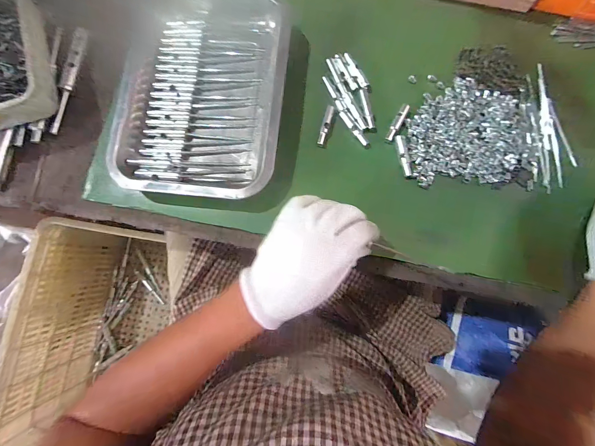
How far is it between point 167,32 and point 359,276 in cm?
44.4

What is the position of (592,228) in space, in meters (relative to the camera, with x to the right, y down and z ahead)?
(0.286, 0.005, 0.271)

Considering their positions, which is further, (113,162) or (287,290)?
(113,162)

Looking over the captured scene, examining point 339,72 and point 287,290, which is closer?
point 287,290

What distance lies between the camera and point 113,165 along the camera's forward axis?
0.313 m

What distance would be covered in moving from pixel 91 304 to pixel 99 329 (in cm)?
9.3

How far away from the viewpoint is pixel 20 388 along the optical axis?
65.6 cm

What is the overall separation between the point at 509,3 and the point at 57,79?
579mm

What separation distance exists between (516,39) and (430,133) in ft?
0.586

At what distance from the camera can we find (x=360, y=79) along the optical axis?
35.0cm

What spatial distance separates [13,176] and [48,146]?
0.184 ft

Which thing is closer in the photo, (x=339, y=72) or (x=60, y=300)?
(x=339, y=72)

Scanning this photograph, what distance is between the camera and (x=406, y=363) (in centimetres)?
43.0

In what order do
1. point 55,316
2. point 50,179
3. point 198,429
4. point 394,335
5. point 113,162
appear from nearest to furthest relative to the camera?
point 198,429
point 113,162
point 50,179
point 394,335
point 55,316

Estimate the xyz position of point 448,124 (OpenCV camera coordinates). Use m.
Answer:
(0.184, -0.120, 0.341)

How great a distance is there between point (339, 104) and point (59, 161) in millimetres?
358

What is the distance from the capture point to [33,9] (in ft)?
1.112

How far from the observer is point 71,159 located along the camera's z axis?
1.168 ft

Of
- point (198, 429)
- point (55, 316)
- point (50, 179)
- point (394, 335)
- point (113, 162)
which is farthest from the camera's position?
point (55, 316)

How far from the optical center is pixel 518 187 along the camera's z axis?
33.9cm

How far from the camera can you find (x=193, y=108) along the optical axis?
1.136 feet

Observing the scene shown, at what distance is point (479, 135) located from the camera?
342mm

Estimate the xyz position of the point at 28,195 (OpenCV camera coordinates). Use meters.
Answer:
(-0.330, -0.034, 0.344)
